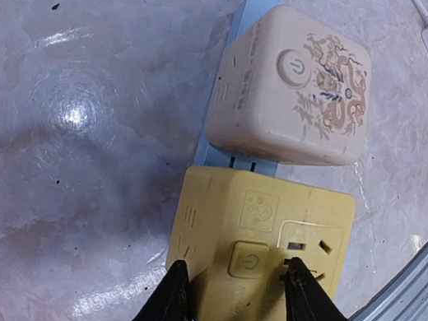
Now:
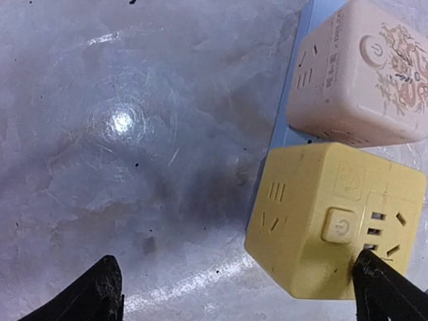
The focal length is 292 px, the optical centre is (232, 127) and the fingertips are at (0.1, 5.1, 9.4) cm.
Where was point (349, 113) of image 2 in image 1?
[260, 139]
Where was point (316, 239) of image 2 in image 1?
[223, 273]
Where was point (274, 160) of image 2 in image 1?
[189, 181]
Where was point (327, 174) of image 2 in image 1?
[233, 206]
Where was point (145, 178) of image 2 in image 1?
[67, 195]
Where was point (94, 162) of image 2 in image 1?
[16, 179]
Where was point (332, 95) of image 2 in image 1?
[242, 119]
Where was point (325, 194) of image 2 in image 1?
[230, 227]
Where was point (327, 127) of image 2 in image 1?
[245, 148]
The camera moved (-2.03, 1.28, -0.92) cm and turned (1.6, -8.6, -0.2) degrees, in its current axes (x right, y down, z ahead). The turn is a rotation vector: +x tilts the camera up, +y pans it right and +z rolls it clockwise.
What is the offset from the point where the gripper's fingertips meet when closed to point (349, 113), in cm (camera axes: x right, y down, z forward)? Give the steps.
Match in image 1: (260, 139)
Lens distortion: too large to triangulate
Estimated depth ~ 10.7 cm
Right of the camera ~ 4.5 cm
Down from the camera ~ -0.5 cm
From the fingertips = (right, down, depth) - fingertips = (4.5, -0.5, 10.7) - (0.1, 5.1, 9.4) = (4.4, -5.6, 1.3) cm
Between the fingers? no
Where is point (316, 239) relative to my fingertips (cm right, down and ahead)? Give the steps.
Match in image 1: (223, 273)
Lens distortion: too large to triangulate
Estimated depth ~ 9.3 cm
Right of the camera ~ 2.9 cm
Down from the camera ~ 3.9 cm
From the fingertips = (right, down, depth) - fingertips = (2.9, 3.9, 9.3) - (0.1, 5.1, 9.4) = (2.8, -1.2, -0.1) cm
Between the fingers? maybe
